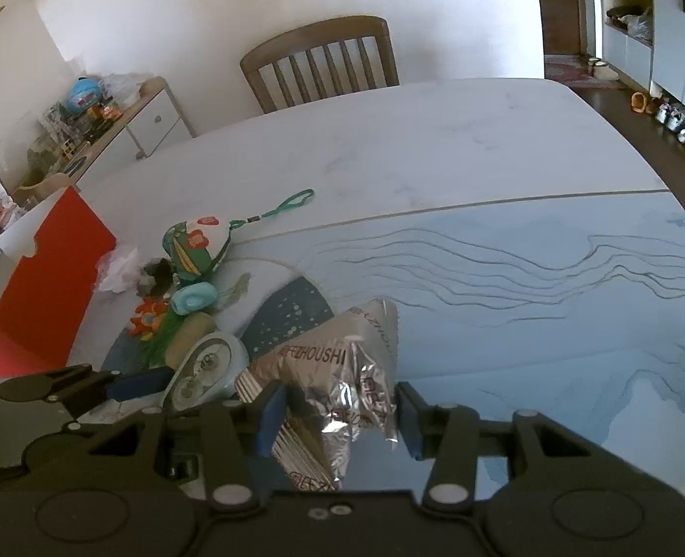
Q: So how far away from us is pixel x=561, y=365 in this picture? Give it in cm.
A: It's about 18.4 cm away.
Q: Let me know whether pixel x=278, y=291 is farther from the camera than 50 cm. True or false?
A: false
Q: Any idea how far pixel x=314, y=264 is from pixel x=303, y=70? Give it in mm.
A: Around 959 mm.
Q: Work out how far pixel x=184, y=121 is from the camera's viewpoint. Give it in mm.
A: Depth: 1181 mm.
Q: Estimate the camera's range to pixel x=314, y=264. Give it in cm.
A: About 28.9 cm from the camera.
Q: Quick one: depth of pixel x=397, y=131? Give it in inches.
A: Maybe 15.2 in.
